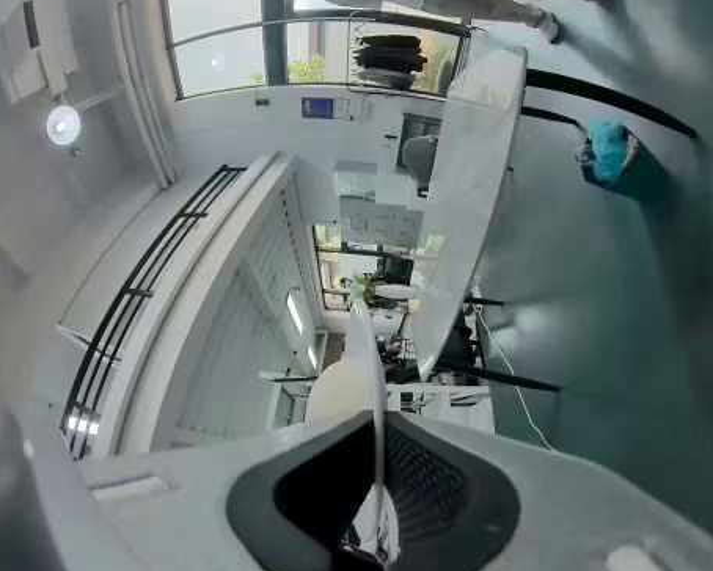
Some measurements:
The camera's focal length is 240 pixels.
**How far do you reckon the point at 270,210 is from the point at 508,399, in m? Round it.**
Around 3.9 meters.

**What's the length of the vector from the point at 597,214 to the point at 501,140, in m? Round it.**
approx 0.7 meters

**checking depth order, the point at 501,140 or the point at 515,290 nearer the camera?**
The point at 501,140 is nearer.

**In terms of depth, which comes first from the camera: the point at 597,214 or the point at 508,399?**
The point at 597,214 is the nearer one.

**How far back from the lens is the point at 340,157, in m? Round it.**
It's 3.5 meters away.

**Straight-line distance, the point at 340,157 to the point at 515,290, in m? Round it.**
Best guess: 3.2 meters.

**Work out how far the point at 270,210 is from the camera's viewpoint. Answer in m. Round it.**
It's about 3.7 meters away.

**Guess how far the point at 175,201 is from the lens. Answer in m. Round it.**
3.4 meters.

